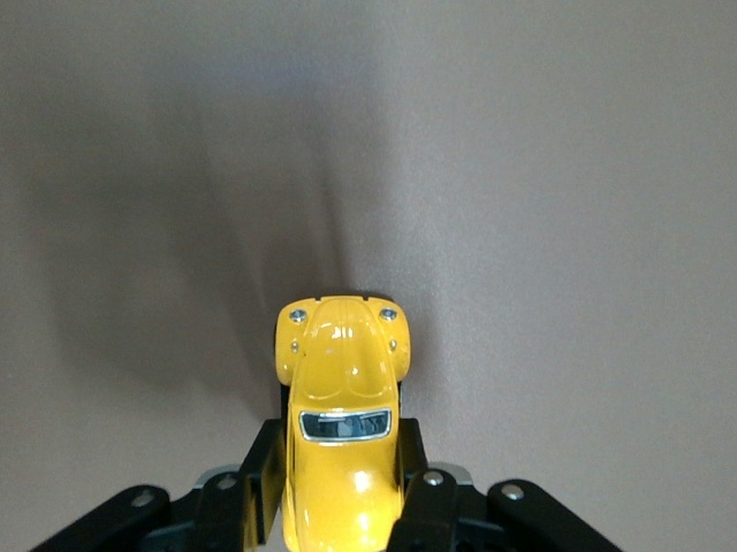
The distance separating the spot at pixel <635, 320> and the yellow beetle car near <342, 443> is roughly 12.6 cm.
The spot at pixel <104, 58> lies at a distance from the spot at pixel <656, 304> of about 22.1 cm.
The camera depth at the spot at pixel <635, 320> is 17.7 cm.
